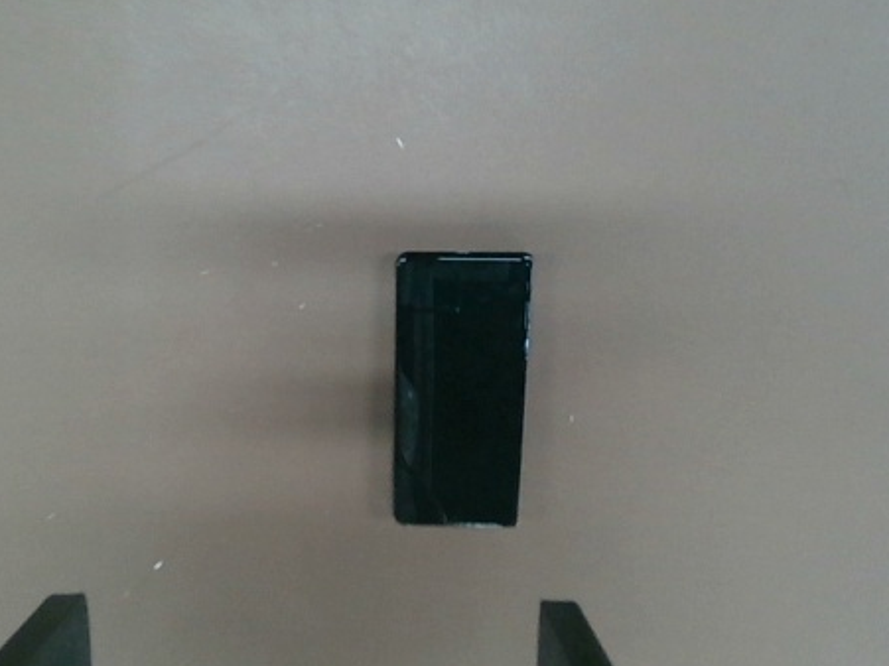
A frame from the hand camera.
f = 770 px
the slim black rectangular phone longest dimension	16 cm
the slim black rectangular phone camera range	40 cm
the slim black rectangular phone grasp width	7 cm
